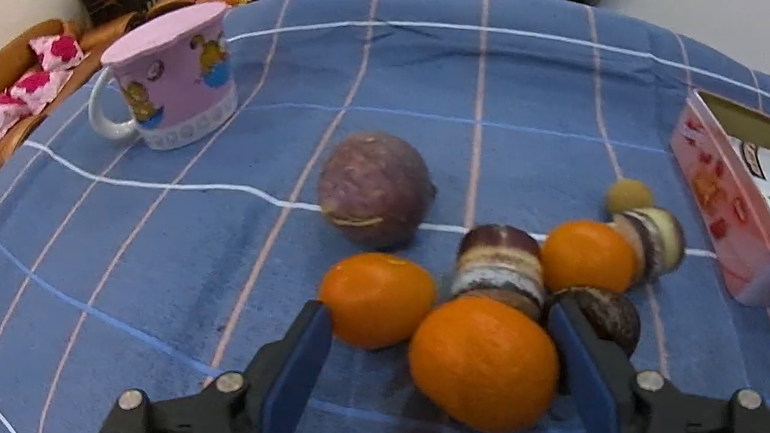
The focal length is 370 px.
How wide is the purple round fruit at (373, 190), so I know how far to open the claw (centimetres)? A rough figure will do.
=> 5 cm
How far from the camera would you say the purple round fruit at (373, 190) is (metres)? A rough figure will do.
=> 0.14 m
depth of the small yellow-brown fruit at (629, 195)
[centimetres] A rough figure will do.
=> 17 cm
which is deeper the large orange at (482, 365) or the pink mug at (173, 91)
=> the pink mug
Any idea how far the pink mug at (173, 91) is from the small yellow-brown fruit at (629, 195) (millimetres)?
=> 279 mm
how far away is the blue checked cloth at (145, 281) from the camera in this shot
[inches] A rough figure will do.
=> 5 in
